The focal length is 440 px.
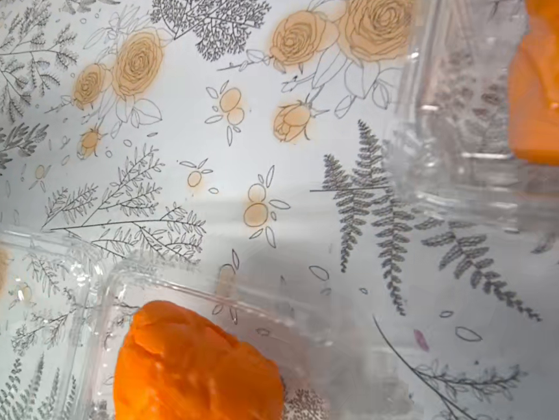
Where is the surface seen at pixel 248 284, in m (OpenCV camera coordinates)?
(-0.015, 0.033, 0.202)

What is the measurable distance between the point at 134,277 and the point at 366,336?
12.6cm

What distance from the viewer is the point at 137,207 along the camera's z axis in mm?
240

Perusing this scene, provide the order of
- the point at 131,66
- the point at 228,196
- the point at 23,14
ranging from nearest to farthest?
1. the point at 228,196
2. the point at 131,66
3. the point at 23,14

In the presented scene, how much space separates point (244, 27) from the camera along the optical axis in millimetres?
237

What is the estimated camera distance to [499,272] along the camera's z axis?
0.164 m

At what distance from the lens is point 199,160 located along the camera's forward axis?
230 mm

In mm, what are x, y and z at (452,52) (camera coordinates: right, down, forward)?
(68, -58, 190)

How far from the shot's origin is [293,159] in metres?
0.207

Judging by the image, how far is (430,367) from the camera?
0.165 metres

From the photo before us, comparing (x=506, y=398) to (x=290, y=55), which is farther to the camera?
(x=290, y=55)

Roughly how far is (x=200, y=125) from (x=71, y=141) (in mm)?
103

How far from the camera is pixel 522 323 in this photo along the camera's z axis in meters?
0.158

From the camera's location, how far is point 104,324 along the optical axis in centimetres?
23.1

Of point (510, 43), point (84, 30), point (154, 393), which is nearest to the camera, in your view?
point (154, 393)

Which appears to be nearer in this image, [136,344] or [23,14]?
[136,344]

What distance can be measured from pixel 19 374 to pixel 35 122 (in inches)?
6.33

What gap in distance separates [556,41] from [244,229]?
0.432ft

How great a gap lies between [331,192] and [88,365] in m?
0.159

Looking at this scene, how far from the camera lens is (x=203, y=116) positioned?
0.235 m

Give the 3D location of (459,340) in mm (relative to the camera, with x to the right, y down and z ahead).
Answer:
(64, 44, 164)

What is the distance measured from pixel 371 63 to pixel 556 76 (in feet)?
0.288

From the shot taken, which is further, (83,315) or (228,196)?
(83,315)
